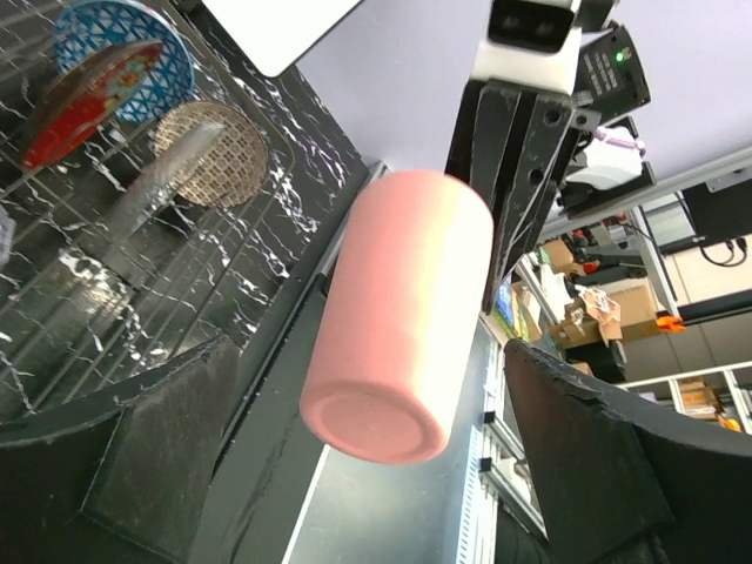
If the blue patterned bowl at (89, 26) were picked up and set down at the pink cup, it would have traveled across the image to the right.
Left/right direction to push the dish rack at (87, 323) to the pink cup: right.
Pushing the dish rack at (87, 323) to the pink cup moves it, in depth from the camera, closer
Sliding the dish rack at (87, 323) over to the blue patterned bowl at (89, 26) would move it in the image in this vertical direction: up.
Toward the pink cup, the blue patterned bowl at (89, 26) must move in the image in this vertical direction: down.
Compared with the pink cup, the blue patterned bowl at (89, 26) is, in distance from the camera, farther.
